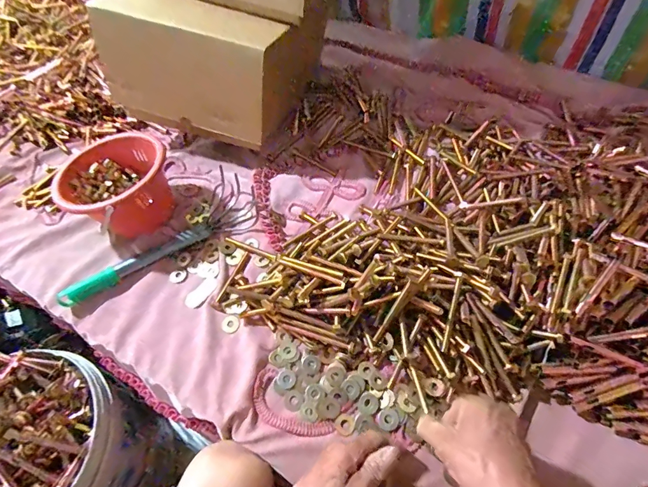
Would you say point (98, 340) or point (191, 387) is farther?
point (98, 340)

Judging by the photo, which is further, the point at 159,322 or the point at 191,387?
the point at 159,322

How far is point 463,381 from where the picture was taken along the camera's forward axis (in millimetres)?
490

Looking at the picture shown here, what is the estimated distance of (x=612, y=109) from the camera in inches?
31.09

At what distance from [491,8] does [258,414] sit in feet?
3.348

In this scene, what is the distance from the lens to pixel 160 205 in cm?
68.9

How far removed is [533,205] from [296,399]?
47.6 cm

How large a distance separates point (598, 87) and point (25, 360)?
1.264m

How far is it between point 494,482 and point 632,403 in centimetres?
26.8

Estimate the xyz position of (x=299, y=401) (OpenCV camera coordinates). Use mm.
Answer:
(-32, 207, 488)

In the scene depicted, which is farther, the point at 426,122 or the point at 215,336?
the point at 426,122

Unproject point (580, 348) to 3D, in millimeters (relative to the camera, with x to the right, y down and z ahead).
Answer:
(328, 134, 476)

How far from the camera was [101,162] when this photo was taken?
0.650 metres

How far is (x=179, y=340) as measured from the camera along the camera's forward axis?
0.540 metres

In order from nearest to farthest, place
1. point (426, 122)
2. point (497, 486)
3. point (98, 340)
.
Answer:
1. point (497, 486)
2. point (98, 340)
3. point (426, 122)

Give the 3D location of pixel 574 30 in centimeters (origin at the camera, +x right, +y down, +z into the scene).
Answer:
(56.8, -48.3, 84.3)

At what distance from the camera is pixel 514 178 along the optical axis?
66.1 cm

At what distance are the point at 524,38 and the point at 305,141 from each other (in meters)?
0.610

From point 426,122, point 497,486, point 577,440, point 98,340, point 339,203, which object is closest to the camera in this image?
point 497,486

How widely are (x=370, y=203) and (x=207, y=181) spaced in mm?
316

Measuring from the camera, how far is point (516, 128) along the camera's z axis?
78.4 centimetres

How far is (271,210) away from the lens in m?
0.659

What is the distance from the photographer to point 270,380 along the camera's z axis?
0.494m
